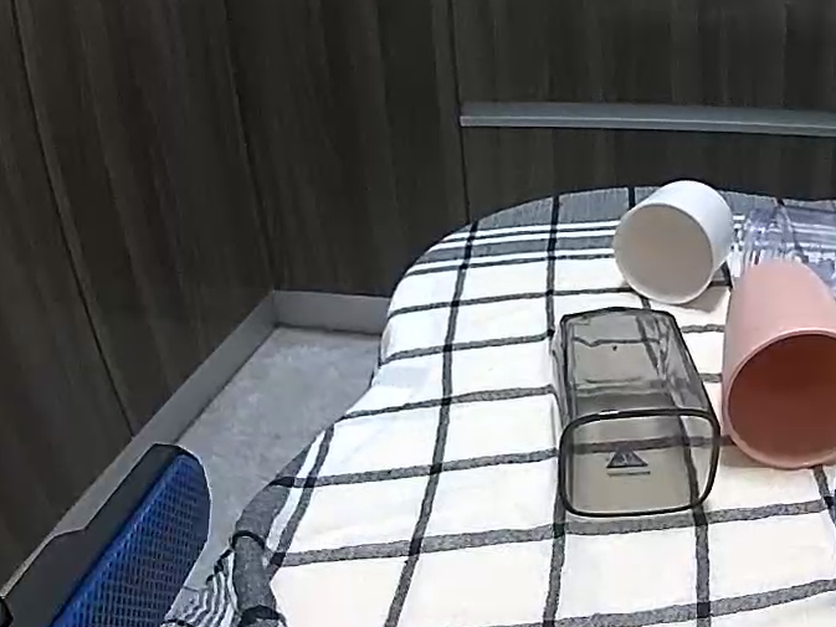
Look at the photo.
Discarding the one that sits higher in the picture, which of the pink cup at pixel (799, 368) or the white cup at pixel (675, 241) is kept?
the pink cup
In a horizontally flipped copy of this photo, which side of the dark square cup at pixel (631, 417) would the pink cup at pixel (799, 368) be on: left or right?
left
Which way does the pink cup at pixel (799, 368) slide in the picture if it's pulled away from the dark square cup at pixel (631, 417), right or left?
right
In a top-to-bottom list of what's in the photo, would the white cup at pixel (675, 241) be placed ahead of the pink cup at pixel (799, 368)?
yes
